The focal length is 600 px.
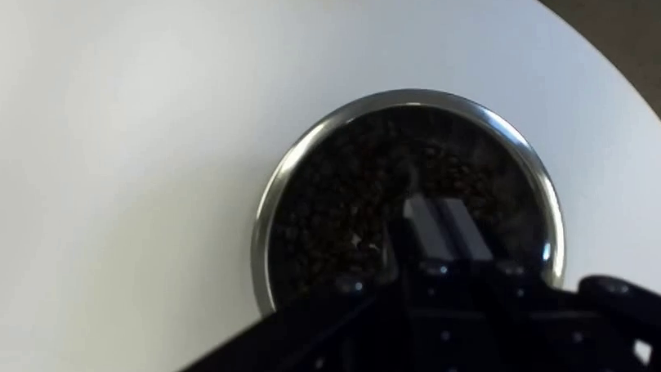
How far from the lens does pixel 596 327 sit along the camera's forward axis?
0.10m

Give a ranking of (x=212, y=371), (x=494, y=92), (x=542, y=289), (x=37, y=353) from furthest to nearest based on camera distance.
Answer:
(x=494, y=92) → (x=37, y=353) → (x=542, y=289) → (x=212, y=371)

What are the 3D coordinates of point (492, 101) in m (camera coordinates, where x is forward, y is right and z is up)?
(0.447, 0.120, 0.063)

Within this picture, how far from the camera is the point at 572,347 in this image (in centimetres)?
9.9

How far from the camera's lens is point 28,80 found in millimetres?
394

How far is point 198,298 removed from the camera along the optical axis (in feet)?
1.38

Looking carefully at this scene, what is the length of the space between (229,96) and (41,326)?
201mm

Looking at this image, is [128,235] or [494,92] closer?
[128,235]

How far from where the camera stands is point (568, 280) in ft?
1.52

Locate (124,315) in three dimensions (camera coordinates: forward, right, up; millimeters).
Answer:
(414, -142, -90)

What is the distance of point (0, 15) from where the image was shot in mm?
388

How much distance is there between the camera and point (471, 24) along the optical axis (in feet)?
1.45

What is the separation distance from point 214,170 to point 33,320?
157 mm

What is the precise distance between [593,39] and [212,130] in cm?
118.3

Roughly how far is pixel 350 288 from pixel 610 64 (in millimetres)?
413

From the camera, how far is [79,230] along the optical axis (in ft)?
1.33

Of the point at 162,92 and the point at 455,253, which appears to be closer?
the point at 455,253

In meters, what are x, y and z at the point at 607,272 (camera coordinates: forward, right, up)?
(0.470, 0.215, -0.067)

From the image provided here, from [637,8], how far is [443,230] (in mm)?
1433

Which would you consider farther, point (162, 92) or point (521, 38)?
point (521, 38)

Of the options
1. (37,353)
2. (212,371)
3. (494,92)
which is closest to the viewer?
(212,371)

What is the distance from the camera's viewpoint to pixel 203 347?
1.389ft

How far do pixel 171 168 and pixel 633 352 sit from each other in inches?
13.99
